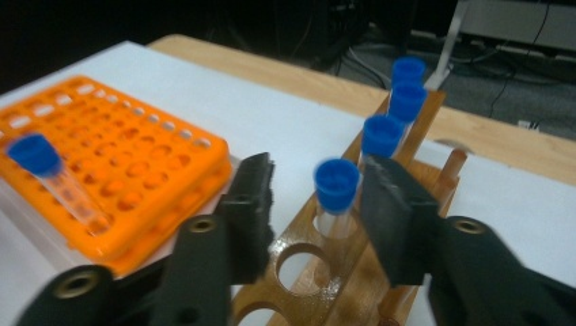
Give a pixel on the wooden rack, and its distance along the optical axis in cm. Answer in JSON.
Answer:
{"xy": [326, 265], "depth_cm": 12.7}

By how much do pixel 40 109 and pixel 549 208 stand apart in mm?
487

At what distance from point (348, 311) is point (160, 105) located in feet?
1.07

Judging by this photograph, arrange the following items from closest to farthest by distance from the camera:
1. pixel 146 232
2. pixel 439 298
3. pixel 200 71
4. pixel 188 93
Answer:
pixel 439 298, pixel 146 232, pixel 188 93, pixel 200 71

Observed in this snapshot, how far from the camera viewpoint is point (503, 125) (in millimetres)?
341

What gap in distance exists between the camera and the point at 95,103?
0.978 ft

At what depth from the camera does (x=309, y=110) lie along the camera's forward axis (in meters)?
0.35

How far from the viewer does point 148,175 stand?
220 millimetres

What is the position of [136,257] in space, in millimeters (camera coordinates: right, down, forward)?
(-105, 66, 204)

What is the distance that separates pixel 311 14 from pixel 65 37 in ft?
3.29

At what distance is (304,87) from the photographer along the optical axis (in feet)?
1.39

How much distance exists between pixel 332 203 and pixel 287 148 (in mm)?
219

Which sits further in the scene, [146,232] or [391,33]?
[391,33]

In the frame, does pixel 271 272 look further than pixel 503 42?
No

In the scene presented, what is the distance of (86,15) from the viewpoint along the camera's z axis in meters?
1.05

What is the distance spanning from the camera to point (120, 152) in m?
0.24

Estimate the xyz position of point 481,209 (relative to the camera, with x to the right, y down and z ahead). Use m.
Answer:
(0.157, 0.038, 0.238)

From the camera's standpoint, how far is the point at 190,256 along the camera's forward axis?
6.0cm
